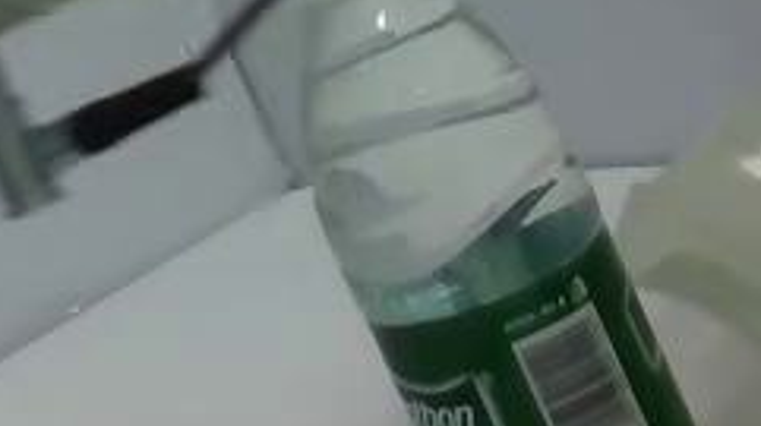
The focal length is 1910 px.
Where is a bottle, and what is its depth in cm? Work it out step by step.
Position in the image: (468, 235)
Endpoints: (371, 320), (602, 216)
Size in pixels = √((602 − 371)² + (320 − 216)²) = 253 px
Actual size ≈ 5.6 cm
Distance from the camera = focal length × actual size ÷ size in pixels = 1910 × 5.6 ÷ 253 = 42.3 cm
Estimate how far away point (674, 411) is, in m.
0.42
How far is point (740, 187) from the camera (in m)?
0.54
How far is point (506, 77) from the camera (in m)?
0.42
